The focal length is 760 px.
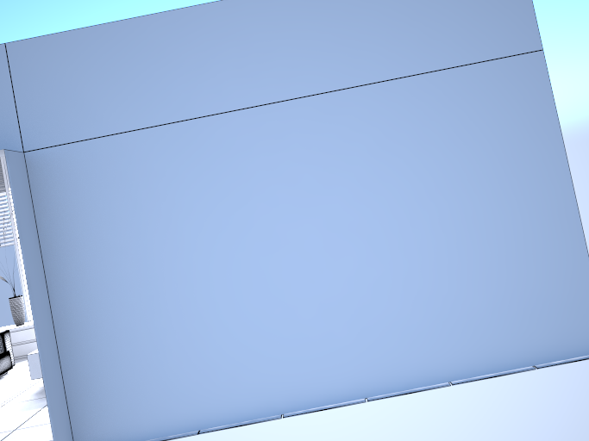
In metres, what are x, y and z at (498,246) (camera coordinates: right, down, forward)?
(1.47, 0.19, 5.53)

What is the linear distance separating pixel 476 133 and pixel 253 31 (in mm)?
1806

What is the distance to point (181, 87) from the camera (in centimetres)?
556

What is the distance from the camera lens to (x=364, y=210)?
555 cm

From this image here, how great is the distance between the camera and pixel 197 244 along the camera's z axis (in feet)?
18.3

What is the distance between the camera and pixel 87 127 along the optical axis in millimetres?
5578

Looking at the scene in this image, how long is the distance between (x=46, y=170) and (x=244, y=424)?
233 cm

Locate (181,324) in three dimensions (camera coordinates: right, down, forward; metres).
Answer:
(-0.82, 0.75, 5.61)

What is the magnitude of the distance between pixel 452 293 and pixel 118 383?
8.19 ft

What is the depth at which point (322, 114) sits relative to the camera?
5536mm

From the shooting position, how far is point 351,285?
5.57m

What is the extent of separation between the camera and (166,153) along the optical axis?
18.3ft

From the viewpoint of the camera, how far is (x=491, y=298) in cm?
555

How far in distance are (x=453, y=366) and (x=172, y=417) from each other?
2.05 metres

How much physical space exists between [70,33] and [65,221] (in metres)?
1.40

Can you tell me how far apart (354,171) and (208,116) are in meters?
1.15

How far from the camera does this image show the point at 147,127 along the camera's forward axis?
5.57 m

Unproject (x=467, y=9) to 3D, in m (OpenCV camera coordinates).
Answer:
(1.28, -1.55, 5.49)
